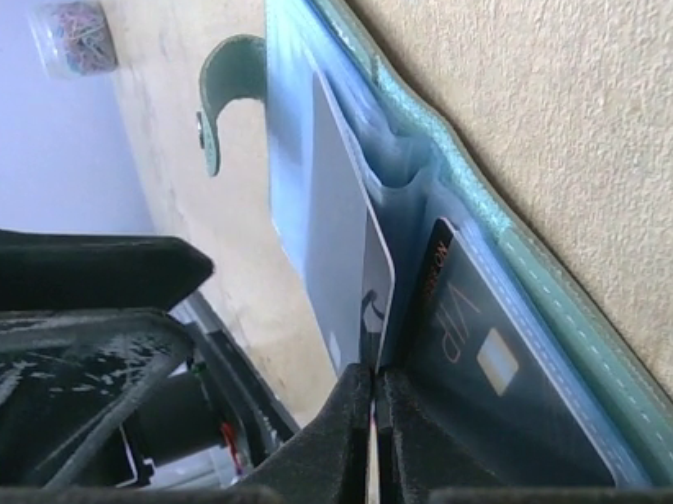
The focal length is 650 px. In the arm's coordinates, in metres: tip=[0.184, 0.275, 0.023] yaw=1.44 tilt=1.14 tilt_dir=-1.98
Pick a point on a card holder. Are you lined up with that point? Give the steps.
Card holder: at (413, 156)
Going straight down, the gripper lands at: (427, 359)
Offset right in the picture ≈ 0.001 m
Offset up in the picture ≈ 0.054 m
Picture right, in the arm's axes = (cos(yaw), sin(yaw)) = (cos(1.44), sin(1.44)) = (0.130, 0.991)
Picture up, in the arm's axes = (-sin(yaw), cos(yaw)) = (-0.991, 0.130)
Move = offset right × picture right + offset up × picture up = 0.001 × (0.130, 0.991) + 0.054 × (-0.991, 0.130) = (-0.053, 0.008) m
New position = tip + move = (0.184, 0.275) + (-0.053, 0.008) = (0.131, 0.283) m
Distance to move = √((-0.053)² + 0.008²) = 0.054 m
Lined up (within 0.02 m)? 0.054 ≥ 0.02, so no
